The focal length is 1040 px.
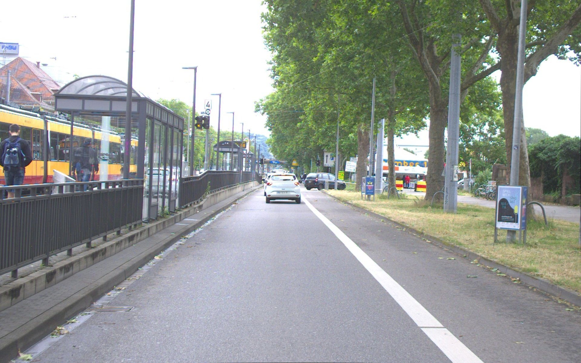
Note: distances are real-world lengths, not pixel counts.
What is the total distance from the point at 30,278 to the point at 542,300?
615 centimetres

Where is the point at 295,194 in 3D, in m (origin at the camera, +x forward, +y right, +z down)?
(50.37, 0.33, 0.78)

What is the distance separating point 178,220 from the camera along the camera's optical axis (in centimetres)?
2525

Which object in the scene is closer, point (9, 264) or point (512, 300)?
point (9, 264)

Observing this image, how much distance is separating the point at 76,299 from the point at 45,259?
77 centimetres

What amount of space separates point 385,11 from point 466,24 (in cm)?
264

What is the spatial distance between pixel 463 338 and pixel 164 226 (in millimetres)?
13234

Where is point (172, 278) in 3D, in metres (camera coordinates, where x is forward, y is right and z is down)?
(14.98, -1.67, 1.44)

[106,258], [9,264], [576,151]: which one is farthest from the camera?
[576,151]

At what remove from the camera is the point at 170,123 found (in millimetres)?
23711

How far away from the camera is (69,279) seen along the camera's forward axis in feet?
40.8

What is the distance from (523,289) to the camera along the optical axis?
14.0 m

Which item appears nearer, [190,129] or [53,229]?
[53,229]

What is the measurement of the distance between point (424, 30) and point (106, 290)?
31224mm

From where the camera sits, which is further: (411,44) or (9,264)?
(411,44)

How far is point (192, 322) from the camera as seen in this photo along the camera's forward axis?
1075 centimetres

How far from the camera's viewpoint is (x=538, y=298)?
1300 centimetres

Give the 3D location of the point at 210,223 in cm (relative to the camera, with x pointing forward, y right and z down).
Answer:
(2933, -221, 129)

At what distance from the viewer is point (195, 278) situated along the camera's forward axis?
14969 mm

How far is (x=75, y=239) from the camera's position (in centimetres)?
1342

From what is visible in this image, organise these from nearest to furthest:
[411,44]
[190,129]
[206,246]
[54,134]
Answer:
1. [206,246]
2. [190,129]
3. [411,44]
4. [54,134]

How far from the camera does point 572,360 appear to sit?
8671 mm

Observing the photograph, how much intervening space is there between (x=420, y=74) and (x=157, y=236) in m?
32.2
